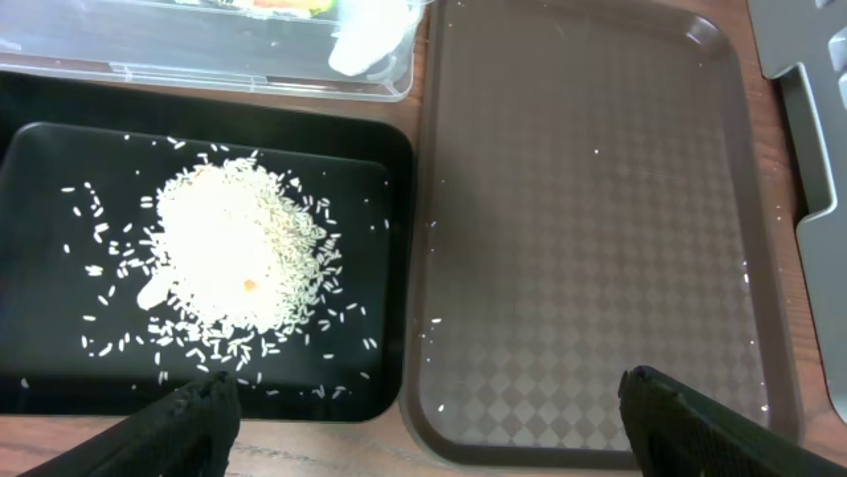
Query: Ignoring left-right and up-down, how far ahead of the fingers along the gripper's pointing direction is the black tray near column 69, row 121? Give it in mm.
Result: The black tray near column 69, row 121: 217 millimeters.
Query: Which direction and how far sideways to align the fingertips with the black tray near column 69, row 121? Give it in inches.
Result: 9 inches to the left, more or less.
